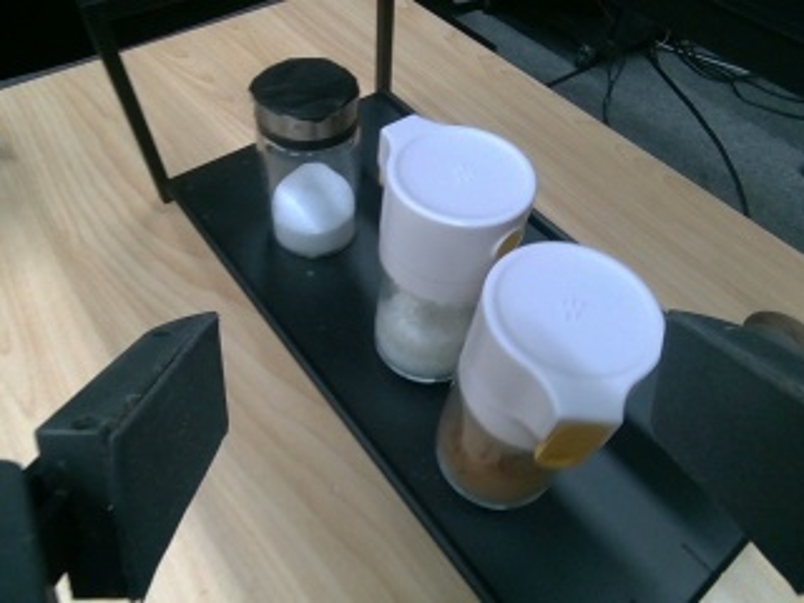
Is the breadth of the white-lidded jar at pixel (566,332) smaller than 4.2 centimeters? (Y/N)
N
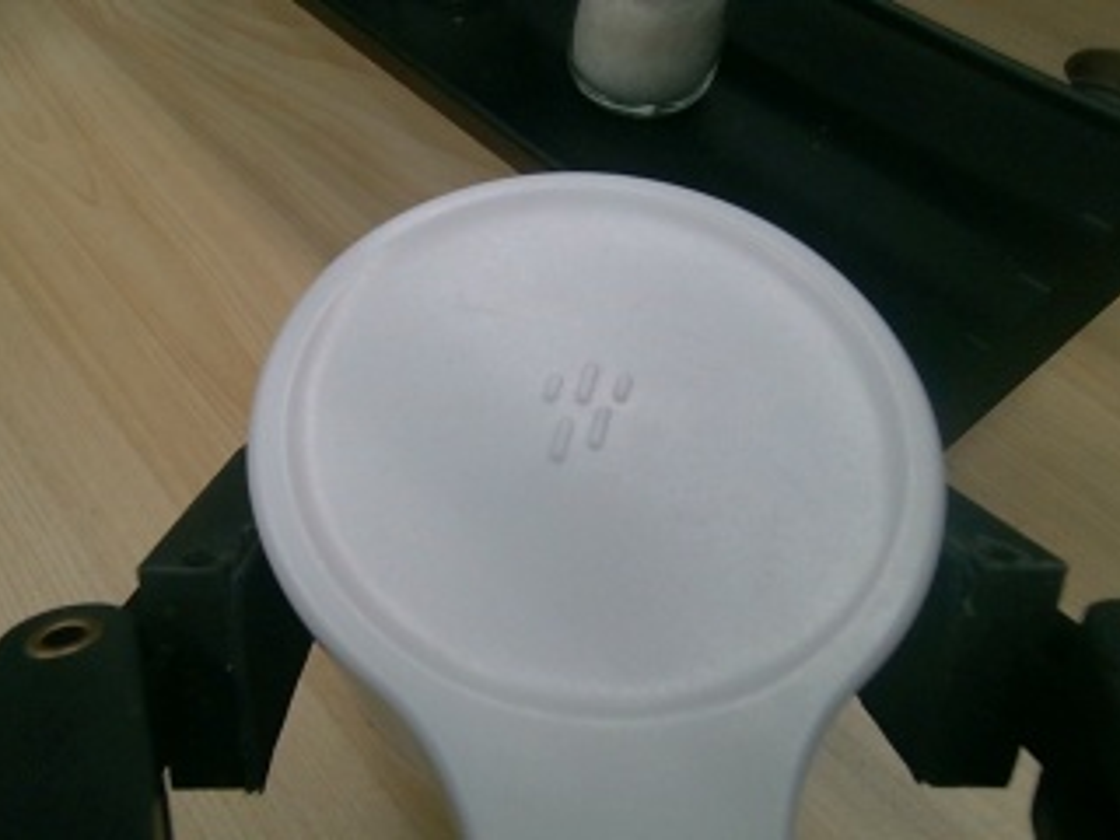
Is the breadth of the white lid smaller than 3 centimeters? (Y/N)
N
